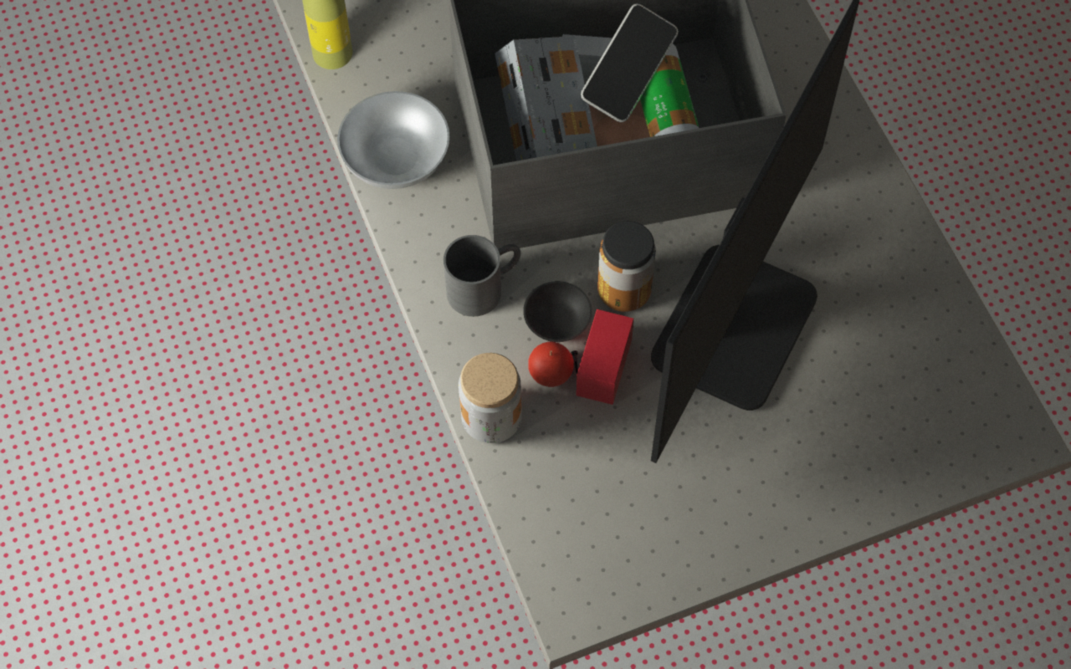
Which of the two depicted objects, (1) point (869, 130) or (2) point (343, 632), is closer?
(1) point (869, 130)

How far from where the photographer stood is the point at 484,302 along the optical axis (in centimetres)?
247.6

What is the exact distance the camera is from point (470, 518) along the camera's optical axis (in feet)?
10.386

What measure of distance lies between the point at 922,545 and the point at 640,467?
0.932 m

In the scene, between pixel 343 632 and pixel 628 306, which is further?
pixel 343 632

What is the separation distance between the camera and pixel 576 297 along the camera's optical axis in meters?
2.500

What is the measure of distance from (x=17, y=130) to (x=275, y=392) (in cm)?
79.0

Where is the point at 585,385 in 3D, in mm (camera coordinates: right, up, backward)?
(66, -68, -2412)

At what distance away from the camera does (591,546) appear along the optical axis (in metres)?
2.349

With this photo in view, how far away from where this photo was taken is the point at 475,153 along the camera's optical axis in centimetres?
254.8

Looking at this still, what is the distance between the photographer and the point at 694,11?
2651 mm

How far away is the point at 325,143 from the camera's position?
352.8 cm

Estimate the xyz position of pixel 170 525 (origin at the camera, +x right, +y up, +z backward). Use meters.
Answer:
(-0.639, -0.335, -3.162)

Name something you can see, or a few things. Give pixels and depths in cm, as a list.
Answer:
- bowl [557,311]: 250.4 cm
- jar [626,266]: 239.6 cm

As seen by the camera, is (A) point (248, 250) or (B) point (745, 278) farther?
(A) point (248, 250)

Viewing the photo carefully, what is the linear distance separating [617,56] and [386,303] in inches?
40.69

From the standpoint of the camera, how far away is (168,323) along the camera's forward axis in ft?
10.978

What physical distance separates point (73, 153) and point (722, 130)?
1609 mm
